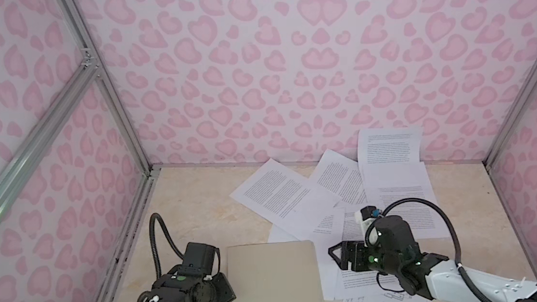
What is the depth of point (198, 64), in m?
0.988
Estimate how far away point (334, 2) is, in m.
0.878
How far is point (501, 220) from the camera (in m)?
1.083
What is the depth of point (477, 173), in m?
1.215
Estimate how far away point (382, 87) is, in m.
1.052
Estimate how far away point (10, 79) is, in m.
0.710
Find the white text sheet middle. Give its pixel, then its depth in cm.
(333, 164), 123.4 cm
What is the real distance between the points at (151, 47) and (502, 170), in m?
1.145
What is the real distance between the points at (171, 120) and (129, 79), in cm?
16.5
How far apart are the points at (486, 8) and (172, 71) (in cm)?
82.9
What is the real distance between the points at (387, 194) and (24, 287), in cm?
96.6
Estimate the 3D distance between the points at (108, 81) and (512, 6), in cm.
106.7
